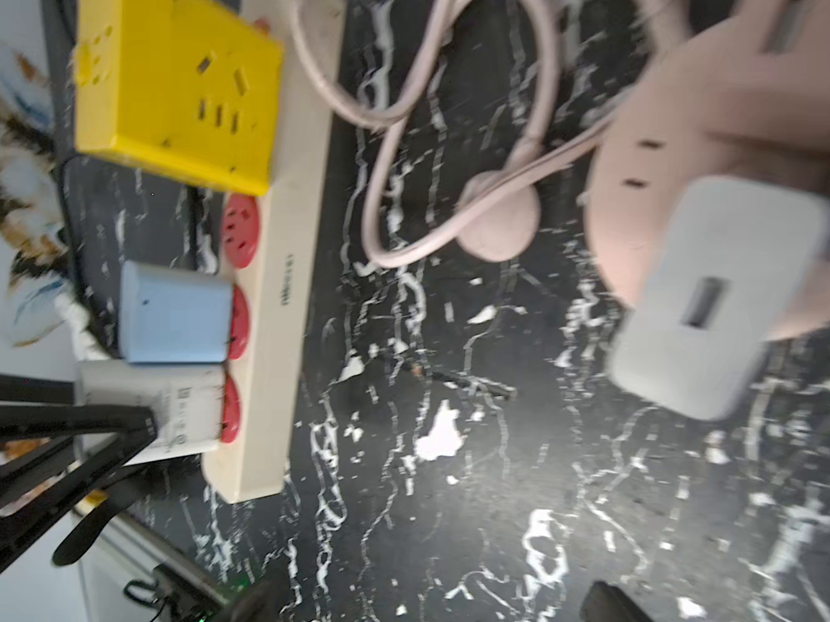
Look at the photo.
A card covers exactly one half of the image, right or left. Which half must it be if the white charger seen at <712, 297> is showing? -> Left.
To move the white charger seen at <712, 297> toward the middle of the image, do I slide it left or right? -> Left.
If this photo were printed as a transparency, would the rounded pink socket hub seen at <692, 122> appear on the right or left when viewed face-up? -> Right.
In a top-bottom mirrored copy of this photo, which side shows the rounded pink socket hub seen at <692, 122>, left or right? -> Right.
